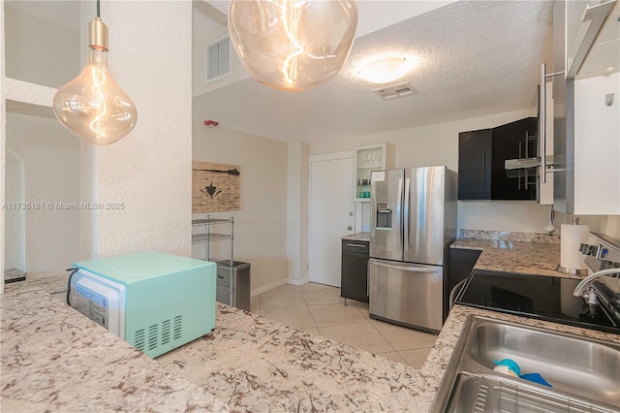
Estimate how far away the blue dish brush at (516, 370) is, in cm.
87.0
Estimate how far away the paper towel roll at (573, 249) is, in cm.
161.1
